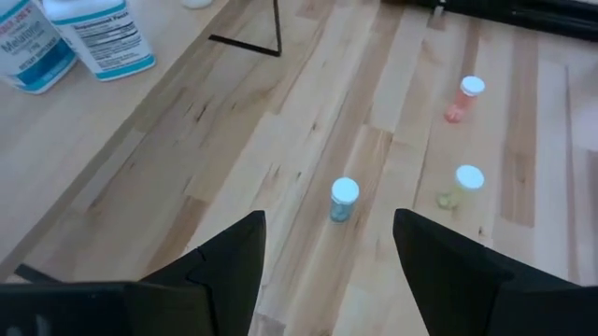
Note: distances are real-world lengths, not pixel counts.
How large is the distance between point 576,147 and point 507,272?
461mm

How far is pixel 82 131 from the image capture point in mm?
223

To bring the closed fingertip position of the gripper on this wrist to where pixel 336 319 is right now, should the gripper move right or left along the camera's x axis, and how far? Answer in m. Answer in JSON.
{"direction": "right", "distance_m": 0.024}

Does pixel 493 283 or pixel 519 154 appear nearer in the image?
pixel 493 283

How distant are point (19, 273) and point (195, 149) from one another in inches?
8.77

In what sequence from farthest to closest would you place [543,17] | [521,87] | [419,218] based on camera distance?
[543,17]
[521,87]
[419,218]

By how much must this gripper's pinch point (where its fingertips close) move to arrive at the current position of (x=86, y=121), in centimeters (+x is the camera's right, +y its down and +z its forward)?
(-17.3, -5.7, 11.7)

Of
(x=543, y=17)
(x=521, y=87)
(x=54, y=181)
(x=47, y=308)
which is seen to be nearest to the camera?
(x=47, y=308)

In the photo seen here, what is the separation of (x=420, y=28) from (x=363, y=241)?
15.29 inches

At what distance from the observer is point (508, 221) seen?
13.53 inches

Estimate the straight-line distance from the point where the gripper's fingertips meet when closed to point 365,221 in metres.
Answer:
0.246

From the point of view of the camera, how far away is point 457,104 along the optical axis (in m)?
0.393

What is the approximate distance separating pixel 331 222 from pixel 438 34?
1.257 feet

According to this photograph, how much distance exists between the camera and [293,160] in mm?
385

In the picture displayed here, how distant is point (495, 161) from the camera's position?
1.255ft

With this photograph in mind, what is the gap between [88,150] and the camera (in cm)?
21.5

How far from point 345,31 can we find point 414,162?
0.874 ft

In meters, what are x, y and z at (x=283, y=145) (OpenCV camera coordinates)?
(-0.024, -0.034, 0.396)

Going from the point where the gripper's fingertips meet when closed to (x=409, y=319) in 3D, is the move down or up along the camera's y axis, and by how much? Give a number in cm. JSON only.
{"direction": "down", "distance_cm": 12.7}

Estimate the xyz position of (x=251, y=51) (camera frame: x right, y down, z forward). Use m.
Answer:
(-0.080, -0.192, 0.483)

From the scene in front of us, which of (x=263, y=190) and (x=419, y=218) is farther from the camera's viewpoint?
(x=263, y=190)

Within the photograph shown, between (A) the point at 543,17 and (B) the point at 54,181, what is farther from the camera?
(A) the point at 543,17

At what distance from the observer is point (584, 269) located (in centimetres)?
31.8

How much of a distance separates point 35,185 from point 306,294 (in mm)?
242

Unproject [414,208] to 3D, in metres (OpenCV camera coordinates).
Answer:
(0.131, 0.043, 0.352)

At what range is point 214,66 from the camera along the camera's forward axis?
18.38 inches

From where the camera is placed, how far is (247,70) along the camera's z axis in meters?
0.463
